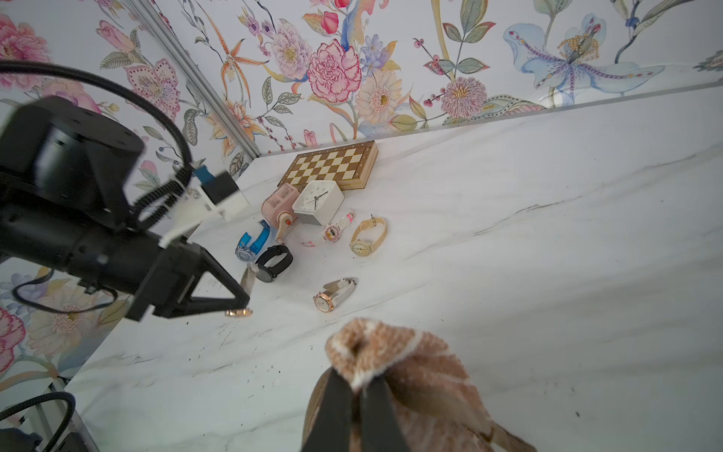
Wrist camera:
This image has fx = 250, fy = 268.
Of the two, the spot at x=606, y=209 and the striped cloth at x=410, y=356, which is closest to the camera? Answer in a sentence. Pretty sure it's the striped cloth at x=410, y=356.
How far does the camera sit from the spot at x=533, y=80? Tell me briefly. Depth: 18.8 inches.
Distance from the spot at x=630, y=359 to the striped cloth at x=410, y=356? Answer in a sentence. They're about 11.0 inches apart.
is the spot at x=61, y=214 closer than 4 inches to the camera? No.
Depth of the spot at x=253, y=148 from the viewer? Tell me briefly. 37.3 inches, roughly.
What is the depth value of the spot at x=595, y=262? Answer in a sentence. It's 11.0 inches away.
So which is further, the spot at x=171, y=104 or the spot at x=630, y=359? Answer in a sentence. The spot at x=171, y=104 lies farther out.
